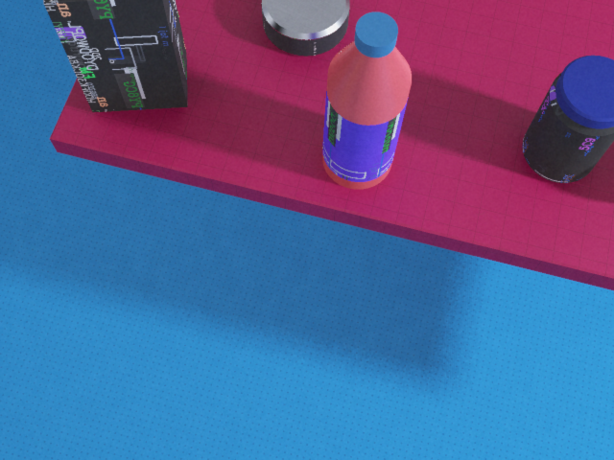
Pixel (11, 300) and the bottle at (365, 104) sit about 96.4 cm from each other.
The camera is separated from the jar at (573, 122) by 64.2 cm.
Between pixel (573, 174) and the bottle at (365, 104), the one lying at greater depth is pixel (573, 174).
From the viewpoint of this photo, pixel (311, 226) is 141.8 cm away.
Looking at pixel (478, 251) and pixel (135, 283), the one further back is pixel (135, 283).
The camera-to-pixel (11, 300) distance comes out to 135.8 cm.
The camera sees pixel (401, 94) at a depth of 60.0 cm.
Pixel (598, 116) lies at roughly 62.6 cm from the camera.
